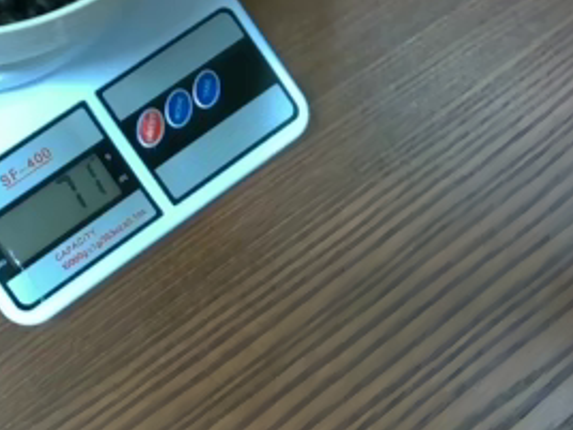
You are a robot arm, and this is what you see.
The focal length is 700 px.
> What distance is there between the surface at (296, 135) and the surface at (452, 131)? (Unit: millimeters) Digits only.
80
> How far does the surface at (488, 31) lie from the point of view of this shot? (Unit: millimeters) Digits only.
349
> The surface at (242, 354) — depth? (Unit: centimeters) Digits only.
29.0
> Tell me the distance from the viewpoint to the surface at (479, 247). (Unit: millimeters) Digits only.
329
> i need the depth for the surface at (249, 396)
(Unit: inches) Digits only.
11.3
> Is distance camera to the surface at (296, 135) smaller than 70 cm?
yes
